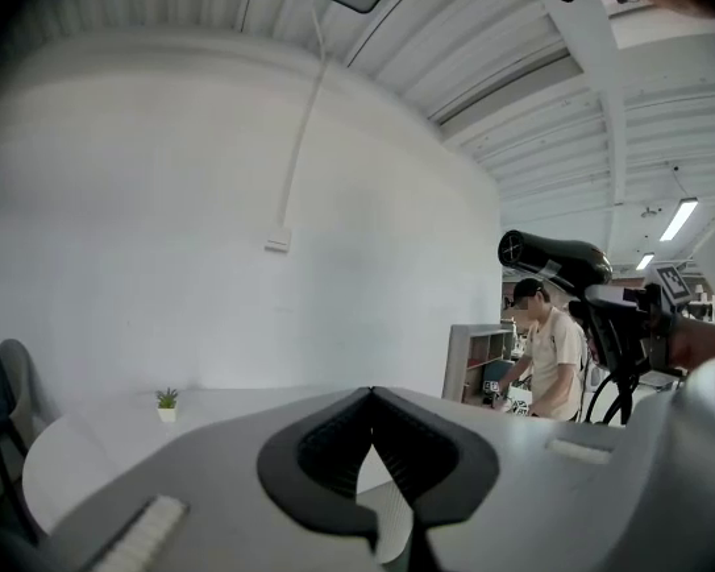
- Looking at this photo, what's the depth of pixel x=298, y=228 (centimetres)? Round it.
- 77 cm
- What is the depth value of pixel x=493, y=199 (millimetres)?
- 1695 mm
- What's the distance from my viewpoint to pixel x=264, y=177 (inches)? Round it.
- 28 in
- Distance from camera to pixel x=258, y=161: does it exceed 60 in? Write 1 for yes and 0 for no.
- 0
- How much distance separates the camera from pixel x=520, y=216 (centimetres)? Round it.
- 243 cm
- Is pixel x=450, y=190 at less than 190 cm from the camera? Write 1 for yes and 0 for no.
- 1
